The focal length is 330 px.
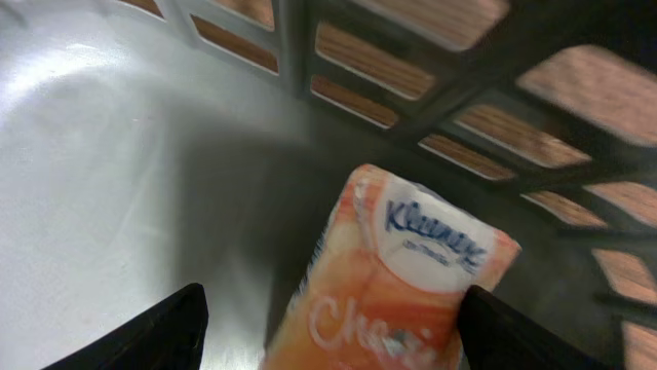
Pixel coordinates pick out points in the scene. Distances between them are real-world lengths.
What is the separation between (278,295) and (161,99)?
3.02 inches

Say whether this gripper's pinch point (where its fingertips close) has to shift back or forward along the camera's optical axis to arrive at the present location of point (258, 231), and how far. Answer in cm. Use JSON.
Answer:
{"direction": "forward", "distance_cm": 1.8}

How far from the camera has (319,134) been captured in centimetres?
11.0

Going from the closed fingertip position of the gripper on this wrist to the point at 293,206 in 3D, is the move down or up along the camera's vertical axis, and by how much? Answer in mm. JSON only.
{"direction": "up", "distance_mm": 27}

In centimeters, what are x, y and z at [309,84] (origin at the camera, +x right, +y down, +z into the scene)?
(-0.6, -2.8, 9.4)

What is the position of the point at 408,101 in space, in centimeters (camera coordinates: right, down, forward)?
(1.8, -2.0, 7.9)

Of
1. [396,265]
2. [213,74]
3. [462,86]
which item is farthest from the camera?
[213,74]

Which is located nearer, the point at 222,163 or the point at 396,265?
the point at 396,265

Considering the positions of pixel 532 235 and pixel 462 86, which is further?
pixel 532 235

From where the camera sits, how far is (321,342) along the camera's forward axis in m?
0.086

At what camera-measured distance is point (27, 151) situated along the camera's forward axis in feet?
0.354

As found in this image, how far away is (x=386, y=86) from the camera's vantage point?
0.253 ft

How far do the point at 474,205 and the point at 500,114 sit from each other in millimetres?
48

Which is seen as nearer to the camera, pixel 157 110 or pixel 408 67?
pixel 408 67

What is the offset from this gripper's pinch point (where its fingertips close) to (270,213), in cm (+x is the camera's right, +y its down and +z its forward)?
(-2.0, -2.5, 1.8)

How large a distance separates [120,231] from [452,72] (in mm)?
111

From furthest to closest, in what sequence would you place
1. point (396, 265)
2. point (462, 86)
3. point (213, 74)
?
point (213, 74), point (396, 265), point (462, 86)

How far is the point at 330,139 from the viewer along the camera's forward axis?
0.361ft

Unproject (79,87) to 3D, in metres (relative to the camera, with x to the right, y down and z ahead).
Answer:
(-0.083, -0.032, 0.109)

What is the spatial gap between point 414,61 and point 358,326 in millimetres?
64

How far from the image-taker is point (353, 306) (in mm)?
85

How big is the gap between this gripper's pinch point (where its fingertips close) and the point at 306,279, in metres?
0.009

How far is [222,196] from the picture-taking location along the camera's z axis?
0.368 feet

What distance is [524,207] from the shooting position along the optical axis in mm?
106

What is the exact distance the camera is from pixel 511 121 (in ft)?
0.224

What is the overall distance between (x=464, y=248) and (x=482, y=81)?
1.75 inches
